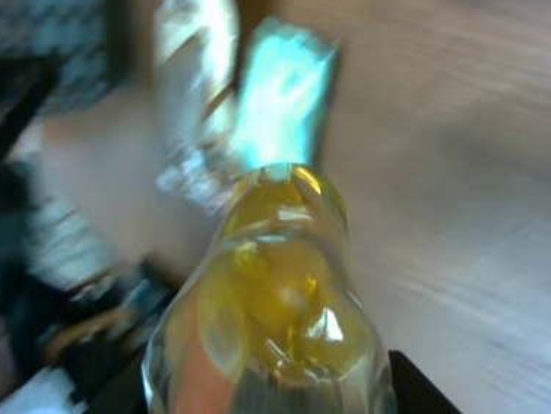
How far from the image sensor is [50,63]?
30.3 cm

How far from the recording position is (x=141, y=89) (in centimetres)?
55.2

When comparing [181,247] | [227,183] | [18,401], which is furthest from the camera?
[181,247]

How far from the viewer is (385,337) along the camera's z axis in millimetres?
365

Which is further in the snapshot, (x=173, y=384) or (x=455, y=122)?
(x=455, y=122)

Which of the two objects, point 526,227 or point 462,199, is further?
point 462,199

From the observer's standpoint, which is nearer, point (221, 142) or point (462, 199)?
point (462, 199)

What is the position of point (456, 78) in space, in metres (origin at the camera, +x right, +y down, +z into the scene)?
(0.106, -0.075, 0.272)

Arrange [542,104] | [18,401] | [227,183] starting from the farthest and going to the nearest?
1. [18,401]
2. [227,183]
3. [542,104]

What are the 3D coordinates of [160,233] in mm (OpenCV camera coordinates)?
(-147, 33, 608)

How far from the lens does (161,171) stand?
1.859ft

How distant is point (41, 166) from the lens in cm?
90.9

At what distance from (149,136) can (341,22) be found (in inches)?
12.45

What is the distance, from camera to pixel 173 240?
0.589 meters

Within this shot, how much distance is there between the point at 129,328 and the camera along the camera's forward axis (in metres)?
0.501

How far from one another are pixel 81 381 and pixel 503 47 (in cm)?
43.3

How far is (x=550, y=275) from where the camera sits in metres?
0.261

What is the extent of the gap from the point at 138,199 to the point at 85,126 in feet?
0.535

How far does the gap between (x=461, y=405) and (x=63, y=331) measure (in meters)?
0.377

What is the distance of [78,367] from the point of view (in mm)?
447

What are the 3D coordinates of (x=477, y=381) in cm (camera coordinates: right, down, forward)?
(13.5, 11.6, 31.3)

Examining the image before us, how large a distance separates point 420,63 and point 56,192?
772 millimetres

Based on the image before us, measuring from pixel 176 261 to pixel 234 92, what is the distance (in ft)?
0.920
